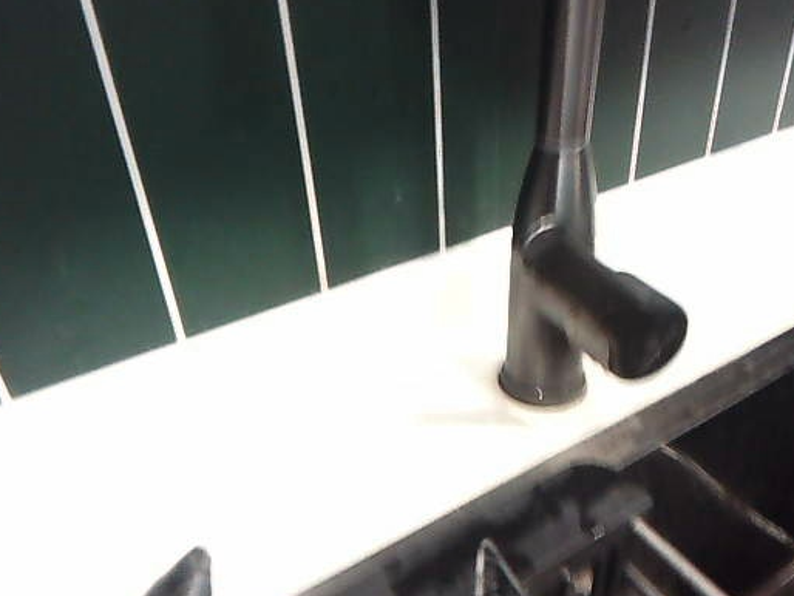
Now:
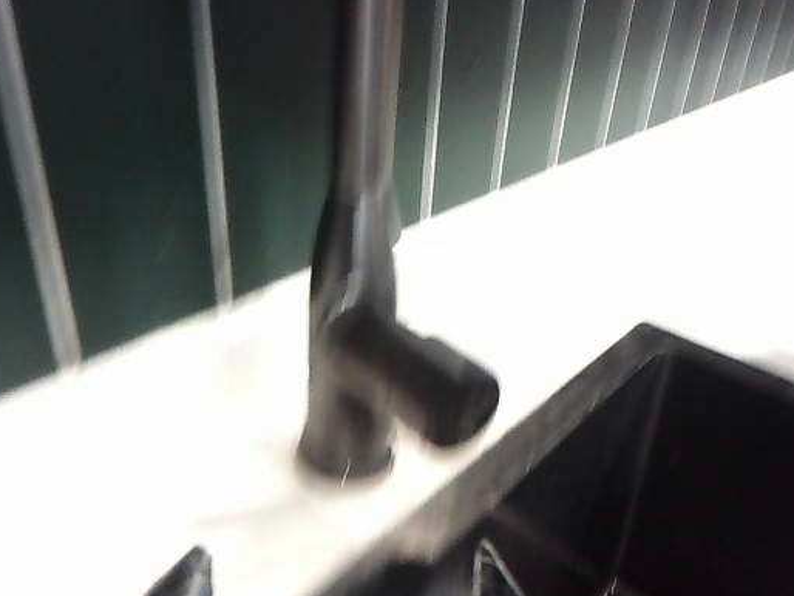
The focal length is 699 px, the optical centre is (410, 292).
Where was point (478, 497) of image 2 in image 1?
[666, 427]
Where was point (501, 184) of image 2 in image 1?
[711, 150]
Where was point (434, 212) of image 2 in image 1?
[638, 176]
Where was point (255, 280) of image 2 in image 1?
[468, 233]
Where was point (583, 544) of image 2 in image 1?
[780, 506]
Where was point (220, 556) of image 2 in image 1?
[432, 448]
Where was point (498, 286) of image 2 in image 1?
[703, 250]
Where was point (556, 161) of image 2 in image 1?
[776, 127]
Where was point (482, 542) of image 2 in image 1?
[666, 470]
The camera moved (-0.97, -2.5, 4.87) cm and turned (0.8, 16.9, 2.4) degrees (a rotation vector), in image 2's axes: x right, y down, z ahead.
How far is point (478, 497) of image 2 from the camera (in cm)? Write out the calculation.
In image 1: (666, 427)
Lens distortion: small
With the camera's turn undone = (666, 427) rotated by (-0.8, -16.9, -2.4) degrees = (455, 423)
Parallax in y = 423 − 497 = -74 px
Pixels from centre = 423 − 292 = 131 px
Depth = (focal length × move down − pixels from centre × move ahead) / parallax = (699 × (-2.5) − 131 × 4.87) / (-74) = (-1747.5 − 637.97) / (-74) = -2385.47 / (-74) = 32.2 cm
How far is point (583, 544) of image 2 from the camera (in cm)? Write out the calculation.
In image 1: (780, 506)
Lens distortion: small
With the camera's turn undone = (780, 506) rotated by (-0.8, -16.9, -2.4) degrees = (554, 484)
Parallax in y = 484 − 544 = -60 px
Pixels from centre = 484 − 292 = 192 px
Depth = (focal length × move down − pixels from centre × move ahead) / parallax = (699 × (-2.5) − 192 × 4.87) / (-60) = (-1747.5 − 935.04) / (-60) = -2682.54 / (-60) = 44.7 cm
